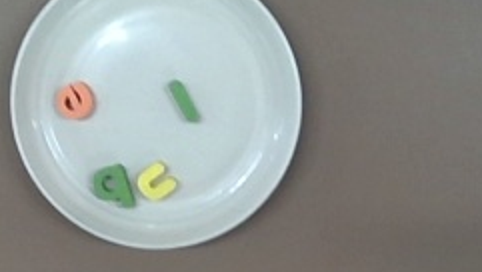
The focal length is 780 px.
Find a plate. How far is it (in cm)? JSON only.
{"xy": [181, 59], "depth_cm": 54.0}
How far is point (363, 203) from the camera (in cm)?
56.0
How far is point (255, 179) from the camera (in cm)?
54.4
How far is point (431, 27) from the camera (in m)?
0.531
